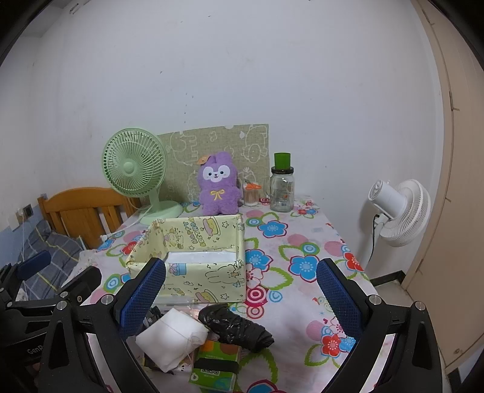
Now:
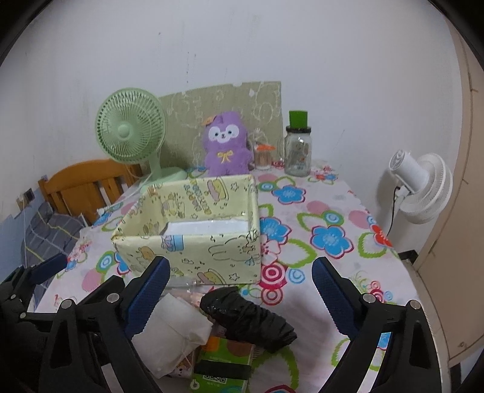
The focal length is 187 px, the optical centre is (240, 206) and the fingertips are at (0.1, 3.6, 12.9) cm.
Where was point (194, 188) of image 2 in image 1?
[191, 224]
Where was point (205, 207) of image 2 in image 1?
[201, 241]
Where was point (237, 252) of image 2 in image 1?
[227, 276]
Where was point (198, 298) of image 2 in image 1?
[196, 313]
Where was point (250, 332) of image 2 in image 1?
[237, 336]
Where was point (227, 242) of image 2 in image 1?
[219, 269]
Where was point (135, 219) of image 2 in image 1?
[143, 249]
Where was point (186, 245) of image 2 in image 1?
[188, 271]
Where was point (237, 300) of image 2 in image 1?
[227, 313]
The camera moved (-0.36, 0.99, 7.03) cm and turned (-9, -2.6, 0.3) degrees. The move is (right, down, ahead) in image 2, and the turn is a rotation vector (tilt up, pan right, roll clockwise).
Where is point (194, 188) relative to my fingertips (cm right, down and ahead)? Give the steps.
Same point in image 1: (191, 224)
Lens distortion: small
Corrected for the turn = (191, 224) rotated by (9, 2.6, -0.3) degrees = (200, 195)
Shift in y = 195 - 188 = 7 px, too small to triangulate
Estimated depth ≈ 32.4 cm
Right of the camera ≈ -8.3 cm
Down from the camera ≈ -3.3 cm
From the fingertips = (right, down, depth) - fingertips = (-8.3, -3.3, 32.4) - (0.1, 3.6, 12.9) = (-8.4, -6.9, 19.5) cm
Would the fingertips close on that exact spot? no
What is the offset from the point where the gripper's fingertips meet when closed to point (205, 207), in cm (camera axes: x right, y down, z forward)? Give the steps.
Same point in image 1: (201, 241)
Lens distortion: small
Corrected for the turn = (201, 241) rotated by (9, 2.6, -0.3) degrees = (210, 211)
Shift in x = 210 - 205 = 5 px, too small to triangulate
Estimated depth ≈ 34.2 cm
Right of the camera = (x - centre x) * depth / focal length = (205 - 240) * 34.2 / 187 = -6.4 cm
Down from the camera = (y - centre y) * depth / focal length = (207 - 206) * 34.2 / 187 = 0.2 cm
From the fingertips = (right, down, depth) - fingertips = (-6.4, 0.2, 34.2) - (0.1, 3.6, 12.9) = (-6.5, -3.4, 21.3) cm
Would the fingertips close on that exact spot? no
